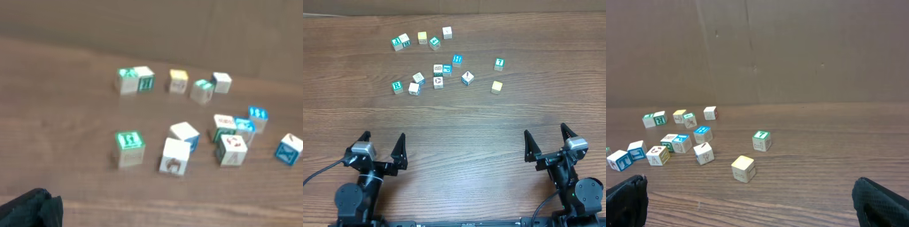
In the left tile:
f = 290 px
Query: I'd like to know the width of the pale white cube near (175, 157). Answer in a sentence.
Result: Width-wise, the pale white cube near (175, 157) comes in at 0.031 m.
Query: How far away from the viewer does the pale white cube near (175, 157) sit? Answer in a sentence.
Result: Measured from the camera, the pale white cube near (175, 157) is 0.338 m away.
